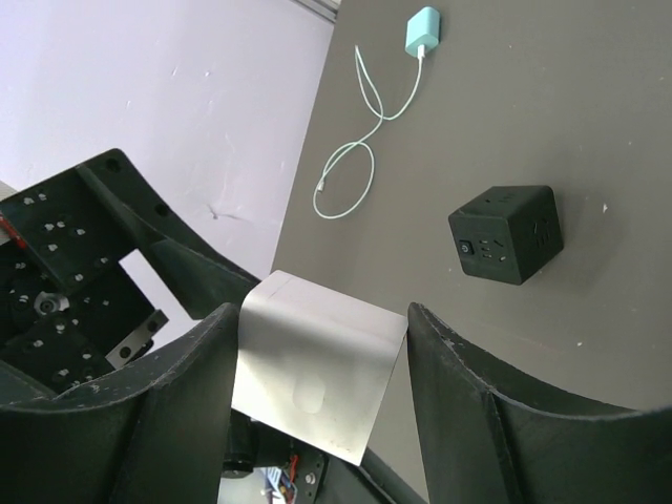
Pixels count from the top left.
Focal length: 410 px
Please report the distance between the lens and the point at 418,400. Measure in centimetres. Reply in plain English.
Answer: Looking through the camera, the point at 418,400 is about 12.9 centimetres away.
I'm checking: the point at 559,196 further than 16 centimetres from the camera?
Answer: yes
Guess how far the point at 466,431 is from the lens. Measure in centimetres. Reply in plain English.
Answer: The point at 466,431 sits 8.5 centimetres from the camera.
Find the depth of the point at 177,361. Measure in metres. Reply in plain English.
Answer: Seen from the camera, the point at 177,361 lies at a depth of 0.091 metres.
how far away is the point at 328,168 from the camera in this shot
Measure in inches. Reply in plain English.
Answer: The z-distance from the camera to the point at 328,168 is 27.7 inches.
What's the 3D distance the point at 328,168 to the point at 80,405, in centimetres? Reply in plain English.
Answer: The estimated distance from the point at 80,405 to the point at 328,168 is 66.6 centimetres.
